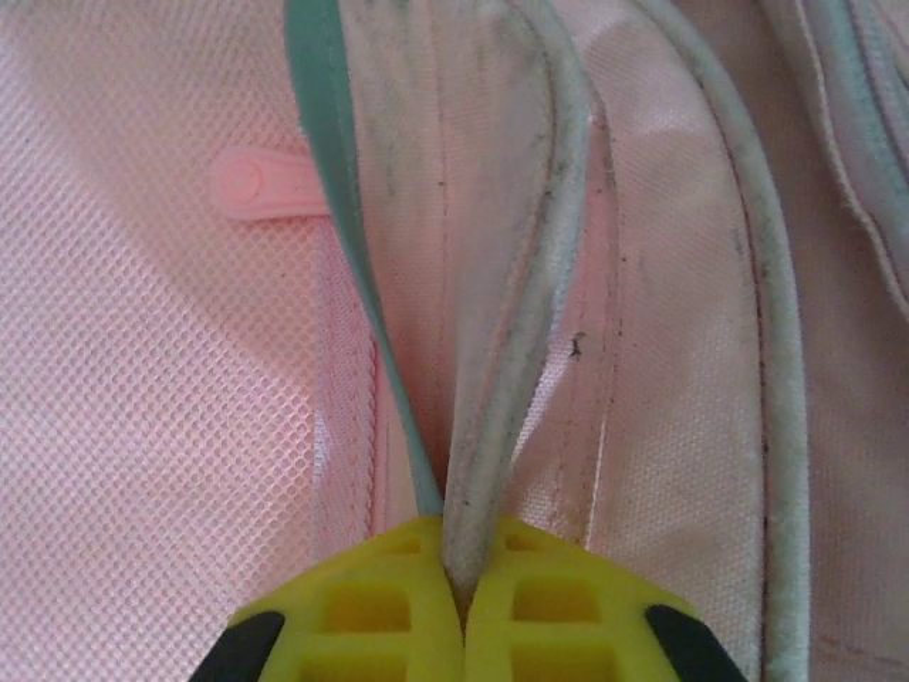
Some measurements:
Operator: Reading the photo as a north-up map, which of the teal trim strip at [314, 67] or the pink oval plastic buckle would you reach first when walking in from its southern edge?
Robot: the pink oval plastic buckle
Operator: Reading the photo as a north-up map, which of the teal trim strip or the pink oval plastic buckle would you reach first when walking in from its southern edge?
Robot: the pink oval plastic buckle
